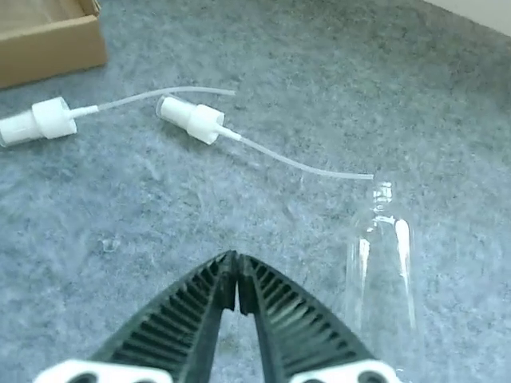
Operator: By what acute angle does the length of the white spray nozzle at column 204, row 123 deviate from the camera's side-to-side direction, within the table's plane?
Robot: 17°
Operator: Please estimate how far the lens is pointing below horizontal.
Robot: 65°
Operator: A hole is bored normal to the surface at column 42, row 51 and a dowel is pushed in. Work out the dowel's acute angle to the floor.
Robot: 4°
